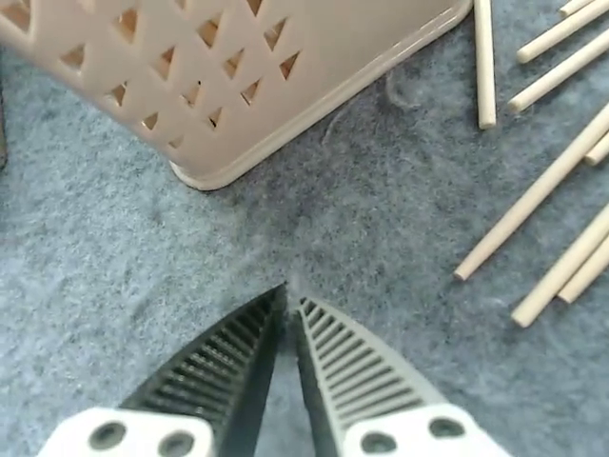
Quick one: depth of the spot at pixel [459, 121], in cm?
15.7
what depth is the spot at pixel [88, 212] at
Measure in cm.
19.1
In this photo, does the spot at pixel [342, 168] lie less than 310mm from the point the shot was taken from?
yes
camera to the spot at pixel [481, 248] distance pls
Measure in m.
0.141
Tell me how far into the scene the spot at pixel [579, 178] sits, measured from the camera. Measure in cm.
14.1
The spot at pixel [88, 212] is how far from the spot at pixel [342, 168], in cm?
11.4
